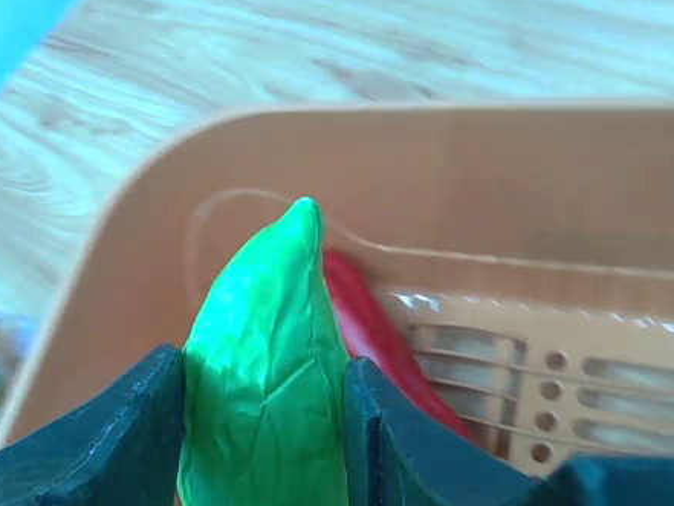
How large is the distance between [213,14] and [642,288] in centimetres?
45.5

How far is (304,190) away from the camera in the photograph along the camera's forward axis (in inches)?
12.48

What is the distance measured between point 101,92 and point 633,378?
0.51 m

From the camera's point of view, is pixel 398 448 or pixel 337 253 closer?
pixel 398 448

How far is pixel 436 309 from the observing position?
36.9cm

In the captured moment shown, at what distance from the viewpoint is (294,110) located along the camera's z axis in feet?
0.91

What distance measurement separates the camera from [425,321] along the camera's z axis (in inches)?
14.54

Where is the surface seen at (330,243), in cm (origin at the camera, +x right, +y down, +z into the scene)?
(-0.4, -0.5, 35.6)

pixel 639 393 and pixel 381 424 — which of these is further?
pixel 639 393

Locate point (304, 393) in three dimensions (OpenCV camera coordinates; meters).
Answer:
(-0.007, 0.029, 0.132)

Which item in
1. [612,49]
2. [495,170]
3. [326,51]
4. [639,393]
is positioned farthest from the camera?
[326,51]

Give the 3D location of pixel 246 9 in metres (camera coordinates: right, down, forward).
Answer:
(-0.082, -0.217, 0.594)

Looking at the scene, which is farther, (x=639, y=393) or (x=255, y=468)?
(x=639, y=393)

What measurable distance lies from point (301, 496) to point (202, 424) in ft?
0.08

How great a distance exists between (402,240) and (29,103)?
47.3cm

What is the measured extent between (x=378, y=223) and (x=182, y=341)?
11.6 centimetres

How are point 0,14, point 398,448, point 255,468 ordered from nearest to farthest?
1. point 398,448
2. point 255,468
3. point 0,14

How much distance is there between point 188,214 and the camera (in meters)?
0.31

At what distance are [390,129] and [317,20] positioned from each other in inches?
12.63

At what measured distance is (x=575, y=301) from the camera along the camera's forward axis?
33.9 centimetres

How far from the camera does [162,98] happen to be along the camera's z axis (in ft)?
1.88

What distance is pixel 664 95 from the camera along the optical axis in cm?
41.8

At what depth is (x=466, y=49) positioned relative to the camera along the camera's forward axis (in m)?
0.49
